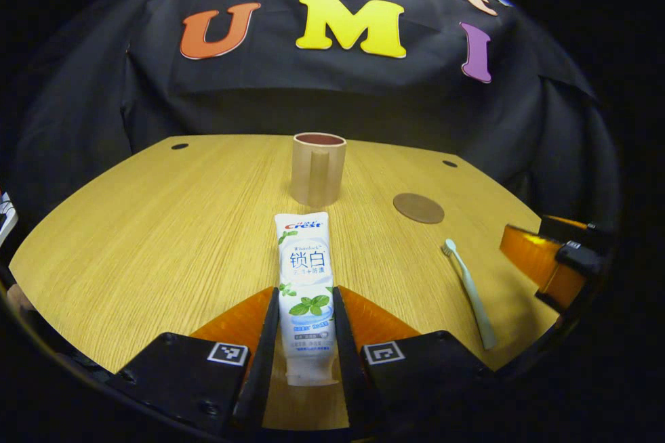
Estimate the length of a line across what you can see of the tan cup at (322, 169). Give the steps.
Physical size ≈ 6.9 cm
Edge pixels: (292, 168), (342, 171)
Size in the image = √((342 - 292)² + (171 - 168)²) = 50 px
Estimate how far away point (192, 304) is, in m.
0.15
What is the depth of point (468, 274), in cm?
18.0
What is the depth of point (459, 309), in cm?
15.5
